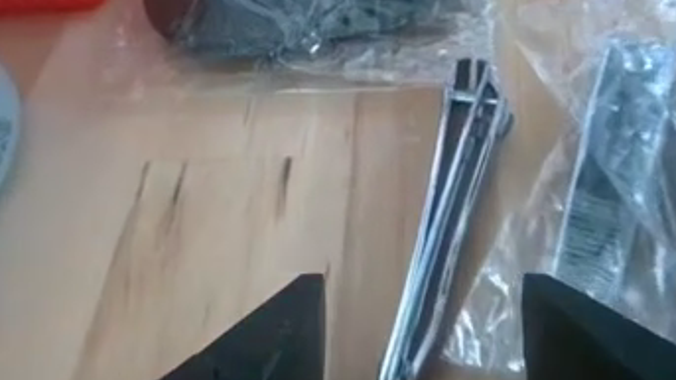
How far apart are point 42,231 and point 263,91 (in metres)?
0.064

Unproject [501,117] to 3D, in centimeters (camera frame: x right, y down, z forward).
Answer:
(3.8, -1.7, 14.8)

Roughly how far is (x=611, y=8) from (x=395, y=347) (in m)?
0.110

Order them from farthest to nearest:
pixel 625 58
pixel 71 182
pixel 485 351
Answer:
1. pixel 71 182
2. pixel 625 58
3. pixel 485 351

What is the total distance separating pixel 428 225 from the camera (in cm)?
13.4

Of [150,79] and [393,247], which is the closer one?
[393,247]

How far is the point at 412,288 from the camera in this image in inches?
5.02

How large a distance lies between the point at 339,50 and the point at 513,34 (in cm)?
4.7

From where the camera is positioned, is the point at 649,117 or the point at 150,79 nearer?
the point at 649,117

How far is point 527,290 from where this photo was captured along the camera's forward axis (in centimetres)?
10.0

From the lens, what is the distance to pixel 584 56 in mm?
159

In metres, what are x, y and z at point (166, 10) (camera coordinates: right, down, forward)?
(-0.050, -0.052, 0.189)

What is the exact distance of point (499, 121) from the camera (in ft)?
0.481

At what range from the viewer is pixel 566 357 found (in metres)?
0.085

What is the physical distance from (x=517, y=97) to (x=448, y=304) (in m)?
0.058

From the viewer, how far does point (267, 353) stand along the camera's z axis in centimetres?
7.4

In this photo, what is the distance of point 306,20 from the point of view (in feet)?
0.576

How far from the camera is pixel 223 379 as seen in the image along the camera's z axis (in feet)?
0.224

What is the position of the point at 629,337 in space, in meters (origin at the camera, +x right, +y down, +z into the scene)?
(0.037, 0.019, 0.078)

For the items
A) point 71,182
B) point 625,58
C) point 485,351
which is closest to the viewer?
point 485,351

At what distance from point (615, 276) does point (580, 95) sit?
52mm

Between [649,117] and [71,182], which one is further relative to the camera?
[71,182]

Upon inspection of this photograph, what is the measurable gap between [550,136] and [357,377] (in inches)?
2.77
